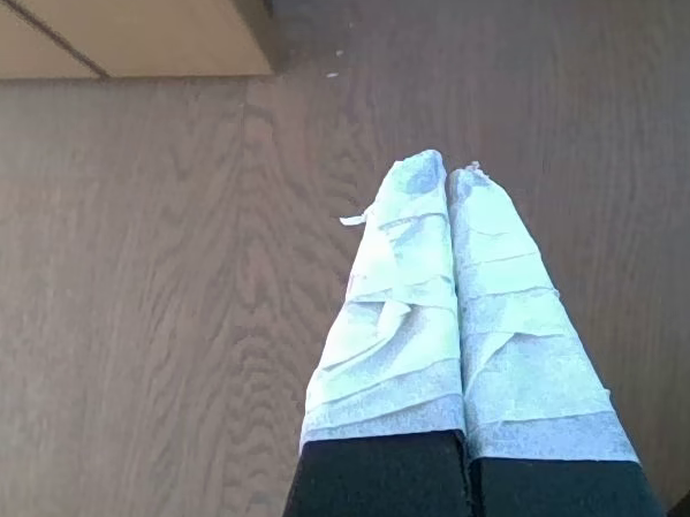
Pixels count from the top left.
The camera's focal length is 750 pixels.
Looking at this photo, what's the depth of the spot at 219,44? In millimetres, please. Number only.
603
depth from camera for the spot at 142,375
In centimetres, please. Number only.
67.7
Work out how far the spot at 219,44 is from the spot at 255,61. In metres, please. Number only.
0.052
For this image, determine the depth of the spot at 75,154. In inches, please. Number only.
27.5
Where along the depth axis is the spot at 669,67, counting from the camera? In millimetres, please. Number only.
680
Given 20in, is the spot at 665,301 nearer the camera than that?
Nope.
